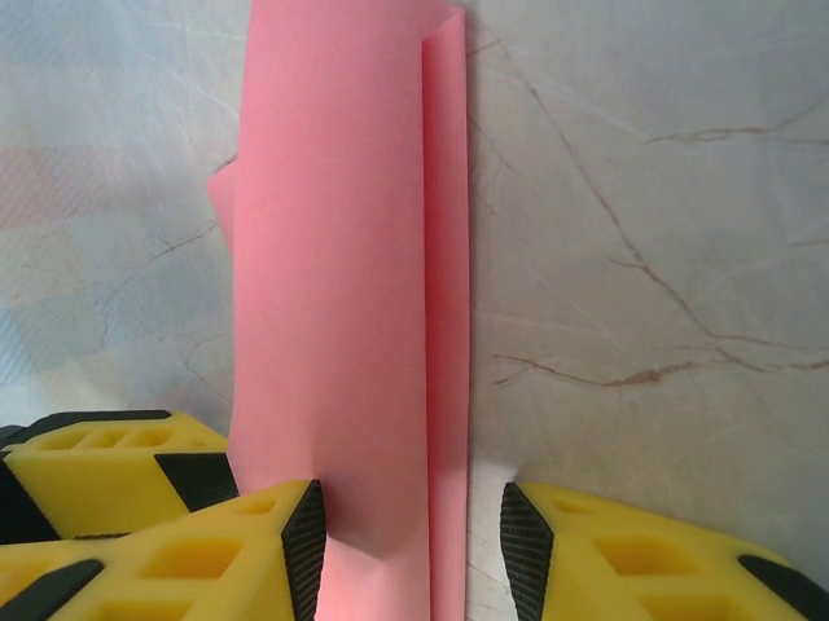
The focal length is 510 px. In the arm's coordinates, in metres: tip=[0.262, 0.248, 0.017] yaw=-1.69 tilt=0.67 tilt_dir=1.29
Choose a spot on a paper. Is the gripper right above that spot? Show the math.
Paper: pixel (341, 199)
Going straight down, the gripper lands at: (416, 504)
Offset right in the image ≈ -0.013 m
Offset up in the image ≈ 0.054 m
Image right, in the arm's axes = (cos(yaw), sin(yaw)) = (cos(-1.69), sin(-1.69)) = (-0.119, -0.993)
Image up, in the arm's axes = (-sin(yaw), cos(yaw)) = (0.993, -0.119)
Move = offset right × image right + offset up × image up = -0.013 × (-0.119, -0.993) + 0.054 × (0.993, -0.119) = (0.055, 0.006) m
Goal = tip + move = (0.262, 0.248) + (0.055, 0.006) = (0.317, 0.254) m
Distance to move = √(0.055² + 0.006²) = 0.055 m
Lined up (within 0.02 m)? 0.055 ≥ 0.02, so no
